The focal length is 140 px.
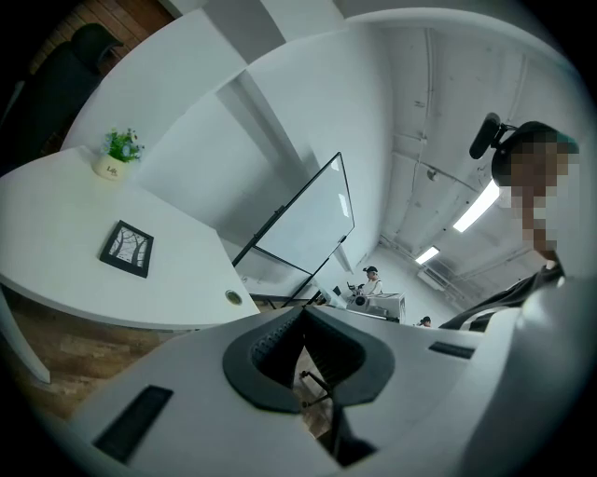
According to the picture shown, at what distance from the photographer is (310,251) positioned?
1381mm

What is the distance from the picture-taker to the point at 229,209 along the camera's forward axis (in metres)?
0.91

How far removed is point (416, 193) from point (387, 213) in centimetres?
106.9

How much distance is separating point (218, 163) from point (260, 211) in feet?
1.58

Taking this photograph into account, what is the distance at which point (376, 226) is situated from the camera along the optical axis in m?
3.22

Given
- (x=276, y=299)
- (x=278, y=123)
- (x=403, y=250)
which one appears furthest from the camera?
(x=403, y=250)

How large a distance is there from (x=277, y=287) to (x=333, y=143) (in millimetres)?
1871

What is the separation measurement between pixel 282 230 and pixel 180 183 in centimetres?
69.0

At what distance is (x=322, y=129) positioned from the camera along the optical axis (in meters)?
0.87

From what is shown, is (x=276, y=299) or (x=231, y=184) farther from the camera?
(x=276, y=299)

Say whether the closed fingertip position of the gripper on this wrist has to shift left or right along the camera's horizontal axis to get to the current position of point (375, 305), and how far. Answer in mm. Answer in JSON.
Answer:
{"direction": "right", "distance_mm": 120}

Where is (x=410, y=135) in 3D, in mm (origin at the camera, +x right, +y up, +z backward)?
(1475, 1365, -1349)

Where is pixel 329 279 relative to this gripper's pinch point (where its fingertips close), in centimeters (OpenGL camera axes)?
(70.5, -98.4, -323.6)

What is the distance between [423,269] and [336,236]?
3.97 meters

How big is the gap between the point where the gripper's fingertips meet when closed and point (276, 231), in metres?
0.84

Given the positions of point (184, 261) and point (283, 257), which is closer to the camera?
point (184, 261)

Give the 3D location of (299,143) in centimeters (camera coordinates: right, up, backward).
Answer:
(-0.6, 61.7, -82.0)

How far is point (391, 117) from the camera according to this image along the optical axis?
1.28 metres

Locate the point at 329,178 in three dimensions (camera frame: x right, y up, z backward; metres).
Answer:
(0.212, 0.431, -0.976)

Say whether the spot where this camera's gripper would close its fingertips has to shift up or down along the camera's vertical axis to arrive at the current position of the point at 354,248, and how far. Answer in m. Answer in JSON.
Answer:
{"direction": "down", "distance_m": 0.192}

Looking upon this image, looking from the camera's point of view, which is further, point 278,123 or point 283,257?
point 283,257

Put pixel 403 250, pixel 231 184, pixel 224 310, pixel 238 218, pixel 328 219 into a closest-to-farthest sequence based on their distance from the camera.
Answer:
pixel 224 310 → pixel 231 184 → pixel 238 218 → pixel 328 219 → pixel 403 250

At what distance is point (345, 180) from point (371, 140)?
0.76 meters

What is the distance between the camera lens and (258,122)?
2.323 feet

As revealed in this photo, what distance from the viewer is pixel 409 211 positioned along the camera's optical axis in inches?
102.52

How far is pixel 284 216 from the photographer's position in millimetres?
901

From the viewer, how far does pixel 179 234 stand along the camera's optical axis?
1.423ft
